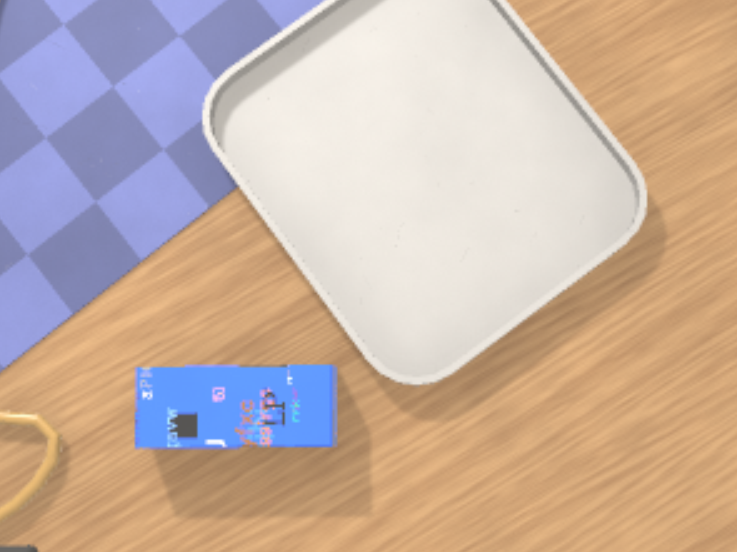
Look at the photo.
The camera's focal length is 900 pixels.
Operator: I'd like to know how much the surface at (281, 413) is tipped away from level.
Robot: 0°.
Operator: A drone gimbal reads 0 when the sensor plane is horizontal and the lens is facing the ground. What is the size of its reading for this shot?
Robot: 10°.
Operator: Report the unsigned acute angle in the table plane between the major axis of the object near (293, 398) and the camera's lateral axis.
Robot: 0°.
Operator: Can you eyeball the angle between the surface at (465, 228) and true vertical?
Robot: 90°.
